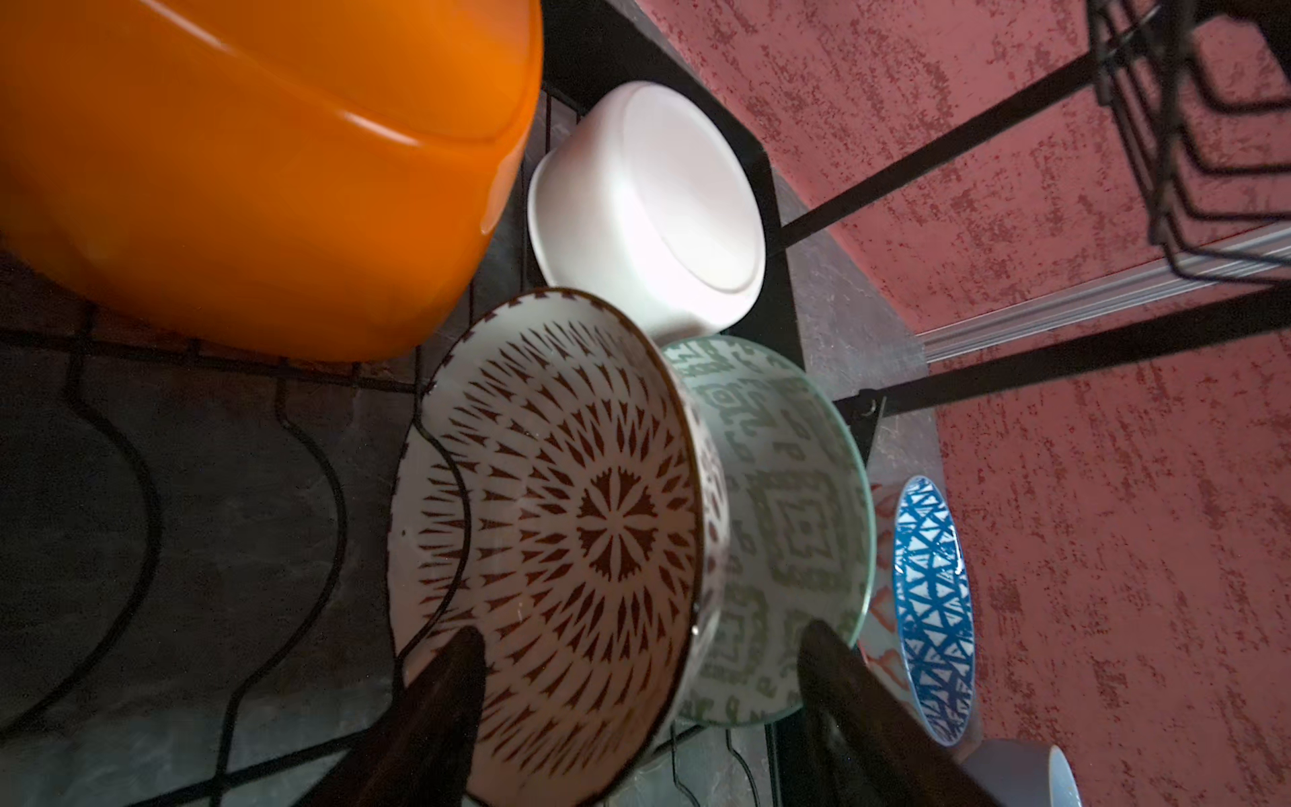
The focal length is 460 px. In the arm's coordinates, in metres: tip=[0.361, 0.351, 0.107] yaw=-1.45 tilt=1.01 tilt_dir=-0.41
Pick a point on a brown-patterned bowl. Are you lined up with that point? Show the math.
Brown-patterned bowl: at (560, 530)
Where the gripper would land if lowered straight down: (633, 651)
Gap right in the picture ≈ 0.016 m (measured parallel to the ground, though from here the point appears left of the landing spot)
Gap up in the picture ≈ 0.027 m
Picture right, in the arm's axes = (cos(yaw), sin(yaw)) = (cos(-1.45), sin(-1.45)) = (0.121, -0.993)
Picture up, in the arm's axes = (-sin(yaw), cos(yaw)) = (0.993, 0.121)
Move = gap right · picture right + gap up · picture up = 0.016 · (0.121, -0.993) + 0.027 · (0.993, 0.121) = (0.029, -0.013) m
New position = tip + move = (0.361, 0.351) + (0.029, -0.013) = (0.390, 0.338) m
Length of the move = √(0.029² + (-0.013)²) = 0.032 m
Lined up (within 0.02 m)? 0.032 ≥ 0.02, so no
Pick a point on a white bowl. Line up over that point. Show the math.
White bowl: at (651, 210)
Where the gripper would land if lowered straight down: (633, 651)
Gap right in the picture ≈ 0.023 m
Gap up in the picture ≈ 0.128 m
Picture right, in the arm's axes = (cos(yaw), sin(yaw)) = (cos(-1.45), sin(-1.45)) = (0.121, -0.993)
Picture up, in the arm's axes = (-sin(yaw), cos(yaw)) = (0.993, 0.121)
Move = gap right · picture right + gap up · picture up = 0.023 · (0.121, -0.993) + 0.128 · (0.993, 0.121) = (0.130, -0.007) m
New position = tip + move = (0.361, 0.351) + (0.130, -0.007) = (0.491, 0.344) m
Length of the move = √(0.130² + (-0.007)²) = 0.130 m
Lined up already (within 0.02 m)? 0.130 ≥ 0.02, so no
